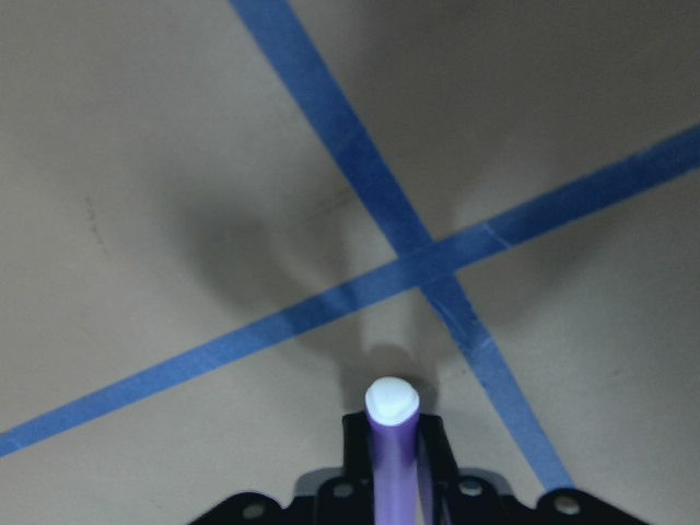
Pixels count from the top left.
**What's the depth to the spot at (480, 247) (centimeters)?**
Its depth is about 12.7 centimeters.

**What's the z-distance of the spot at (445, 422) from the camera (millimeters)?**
Roughly 163 millimeters from the viewpoint.

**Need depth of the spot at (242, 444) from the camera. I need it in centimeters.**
Somewhere near 17.8 centimeters.

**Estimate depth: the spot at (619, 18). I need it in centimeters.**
Looks like 9.6 centimeters.

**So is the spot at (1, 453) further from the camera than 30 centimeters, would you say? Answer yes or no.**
no

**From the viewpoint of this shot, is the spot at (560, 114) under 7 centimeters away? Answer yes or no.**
no

